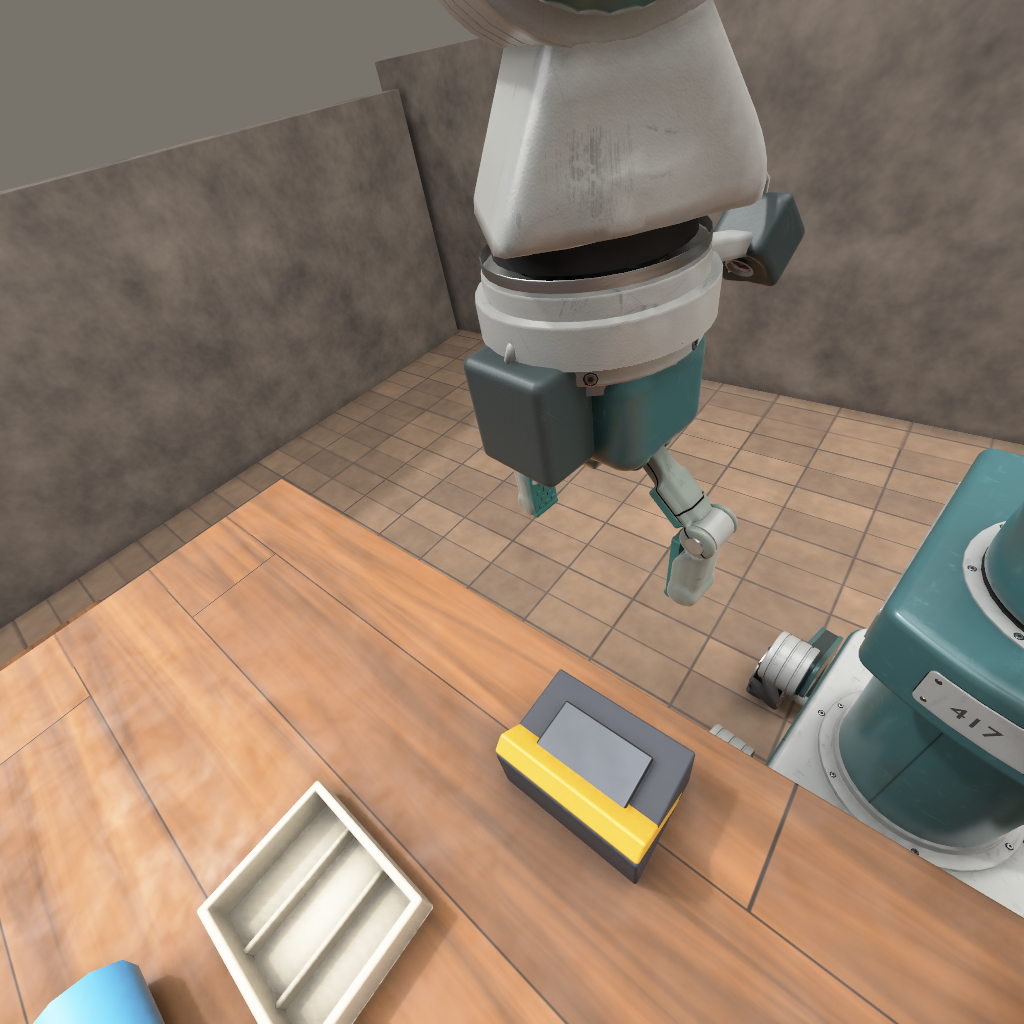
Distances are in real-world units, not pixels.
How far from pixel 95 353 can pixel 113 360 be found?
0.170 ft

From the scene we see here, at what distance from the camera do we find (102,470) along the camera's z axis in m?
1.806

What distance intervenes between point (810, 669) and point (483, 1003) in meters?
0.697

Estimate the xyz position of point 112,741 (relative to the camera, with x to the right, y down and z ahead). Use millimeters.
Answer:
(-371, 213, 462)

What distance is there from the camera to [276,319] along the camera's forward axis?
2.094 metres

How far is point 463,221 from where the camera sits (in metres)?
2.419

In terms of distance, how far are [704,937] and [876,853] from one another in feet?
0.404

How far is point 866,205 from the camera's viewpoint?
145.8 centimetres

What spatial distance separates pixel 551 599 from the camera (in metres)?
1.446

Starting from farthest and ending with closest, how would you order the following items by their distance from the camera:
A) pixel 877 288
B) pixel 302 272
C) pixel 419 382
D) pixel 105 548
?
pixel 419 382
pixel 302 272
pixel 105 548
pixel 877 288

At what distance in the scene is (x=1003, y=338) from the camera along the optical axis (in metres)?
1.450

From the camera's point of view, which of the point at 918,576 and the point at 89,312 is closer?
the point at 918,576

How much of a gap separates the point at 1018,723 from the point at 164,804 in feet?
2.068

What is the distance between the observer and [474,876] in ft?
1.122

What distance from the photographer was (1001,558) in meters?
0.356

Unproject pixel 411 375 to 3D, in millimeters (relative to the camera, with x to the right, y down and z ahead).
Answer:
(-527, -716, 2608)

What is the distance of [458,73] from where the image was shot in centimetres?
197.8

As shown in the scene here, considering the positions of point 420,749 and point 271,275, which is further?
point 271,275

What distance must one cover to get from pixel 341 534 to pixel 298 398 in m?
1.921

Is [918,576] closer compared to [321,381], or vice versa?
[918,576]

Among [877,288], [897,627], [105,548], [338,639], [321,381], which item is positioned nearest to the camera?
[897,627]

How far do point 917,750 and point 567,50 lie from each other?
0.633 metres

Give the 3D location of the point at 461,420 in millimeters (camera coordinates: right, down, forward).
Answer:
(-225, -408, 2216)
